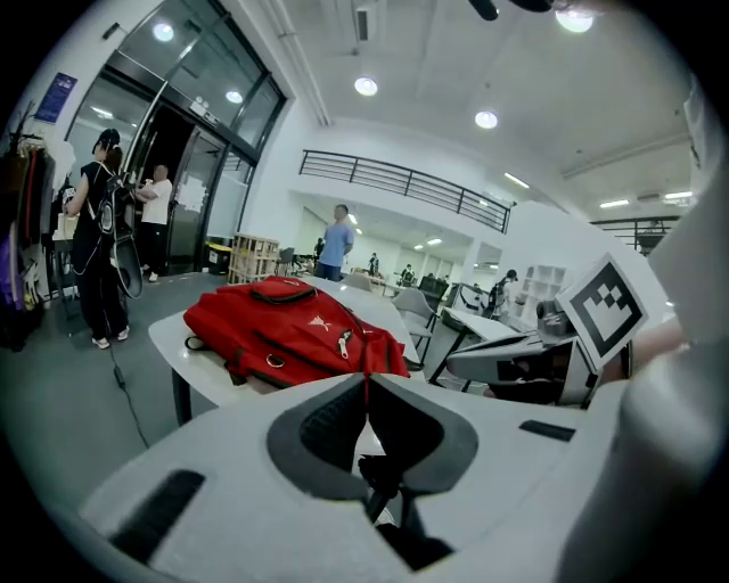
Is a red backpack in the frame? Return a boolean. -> True
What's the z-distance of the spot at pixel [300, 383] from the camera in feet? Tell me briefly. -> Close to 0.8 ft.
